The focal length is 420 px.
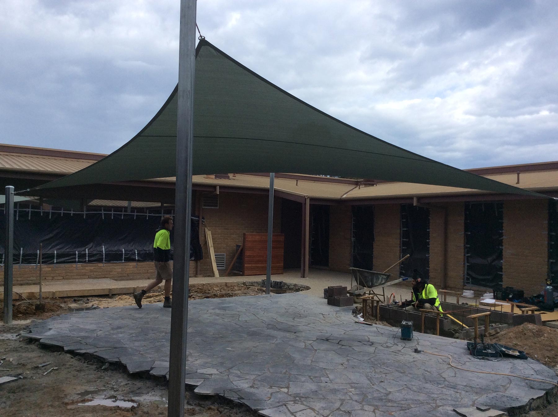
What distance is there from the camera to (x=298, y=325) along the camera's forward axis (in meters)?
6.29

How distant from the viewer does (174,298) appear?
8.64 feet

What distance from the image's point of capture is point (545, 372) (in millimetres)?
4367

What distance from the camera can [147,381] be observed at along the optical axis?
3.95 metres

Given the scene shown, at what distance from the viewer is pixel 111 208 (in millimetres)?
11266

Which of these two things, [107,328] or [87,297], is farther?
[87,297]

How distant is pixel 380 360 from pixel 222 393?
1.96 meters

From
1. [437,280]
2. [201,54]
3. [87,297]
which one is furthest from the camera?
[437,280]

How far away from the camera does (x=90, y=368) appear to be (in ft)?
14.0

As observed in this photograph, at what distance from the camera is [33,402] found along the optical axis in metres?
3.42

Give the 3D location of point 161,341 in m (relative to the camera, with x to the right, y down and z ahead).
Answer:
(-1.41, 1.60, 5.05)

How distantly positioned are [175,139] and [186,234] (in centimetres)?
250

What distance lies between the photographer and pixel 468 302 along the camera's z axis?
10086 millimetres

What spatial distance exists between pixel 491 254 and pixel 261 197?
23.6ft

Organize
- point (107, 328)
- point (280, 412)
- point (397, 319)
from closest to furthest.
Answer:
point (280, 412)
point (107, 328)
point (397, 319)

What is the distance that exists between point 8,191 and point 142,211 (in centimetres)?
606

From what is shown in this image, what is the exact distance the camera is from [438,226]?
38.2 feet

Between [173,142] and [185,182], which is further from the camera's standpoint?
[173,142]

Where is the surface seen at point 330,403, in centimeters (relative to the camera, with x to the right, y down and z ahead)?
(43, 162, 347)

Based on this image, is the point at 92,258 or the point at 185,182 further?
the point at 92,258

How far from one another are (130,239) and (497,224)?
9554 millimetres

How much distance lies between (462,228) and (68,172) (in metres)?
10.0

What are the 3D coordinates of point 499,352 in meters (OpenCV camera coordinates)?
(2.61, 1.71, 4.95)
